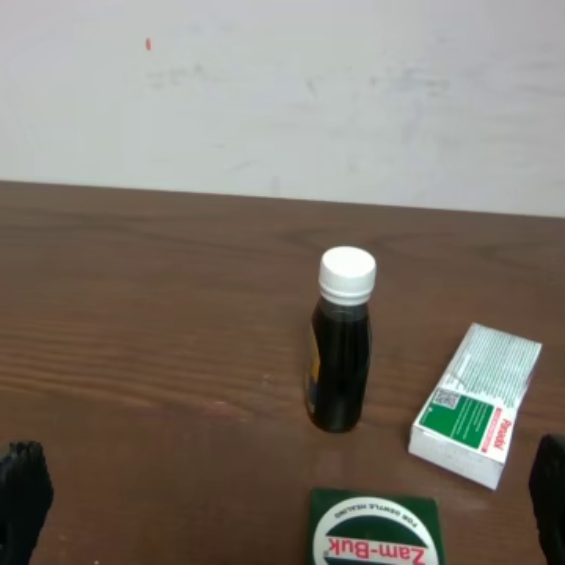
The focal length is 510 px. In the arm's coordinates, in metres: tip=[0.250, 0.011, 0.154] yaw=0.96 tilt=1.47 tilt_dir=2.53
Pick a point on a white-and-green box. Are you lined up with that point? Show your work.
White-and-green box: at (465, 424)
Where the gripper would land, going straight down: below the image
Error right in the image ≈ 0.114 m
Error up in the image ≈ 0.139 m
Image right, in the arm's axes = (cos(yaw), sin(yaw)) = (cos(0.96), sin(0.96)) = (0.574, 0.819)
Image up, in the arm's axes = (-sin(yaw), cos(yaw)) = (-0.819, 0.574)
Move = error right × image right + error up × image up = 0.114 × (0.574, 0.819) + 0.139 × (-0.819, 0.574) = (-0.048, 0.173) m
New position = tip + move = (0.250, 0.011) + (-0.048, 0.173) = (0.202, 0.184) m
Length of the move = √((-0.048)² + 0.173²) = 0.180 m
Lined up (within 0.02 m)? 0.180 ≥ 0.02, so no
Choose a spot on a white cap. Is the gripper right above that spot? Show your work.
White cap: at (346, 264)
Where the gripper would land, going straight down: below the image
Error right in the image ≈ 0.039 m
Error up in the image ≈ 0.169 m
Image right, in the arm's axes = (cos(yaw), sin(yaw)) = (cos(0.96), sin(0.96)) = (0.574, 0.819)
Image up, in the arm's axes = (-sin(yaw), cos(yaw)) = (-0.819, 0.574)
Move = error right × image right + error up × image up = 0.039 × (0.574, 0.819) + 0.169 × (-0.819, 0.574) = (-0.116, 0.129) m
New position = tip + move = (0.250, 0.011) + (-0.116, 0.129) = (0.134, 0.140) m
Length of the move = √((-0.116)² + 0.129²) = 0.173 m
Lined up (within 0.02 m)? 0.173 ≥ 0.02, so no
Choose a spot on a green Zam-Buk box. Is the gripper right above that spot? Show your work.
Green Zam-Buk box: at (371, 528)
Where the gripper would land, going straight down: below the image
Error right in the image ≈ 0.052 m
Error up in the image ≈ 0.078 m
Image right, in the arm's axes = (cos(yaw), sin(yaw)) = (cos(0.96), sin(0.96)) = (0.574, 0.819)
Image up, in the arm's axes = (-sin(yaw), cos(yaw)) = (-0.819, 0.574)
Move = error right × image right + error up × image up = 0.052 × (0.574, 0.819) + 0.078 × (-0.819, 0.574) = (-0.034, 0.087) m
New position = tip + move = (0.250, 0.011) + (-0.034, 0.087) = (0.216, 0.098) m
Length of the move = √((-0.034)² + 0.087²) = 0.093 m
Lined up (within 0.02 m)? 0.093 ≥ 0.02, so no
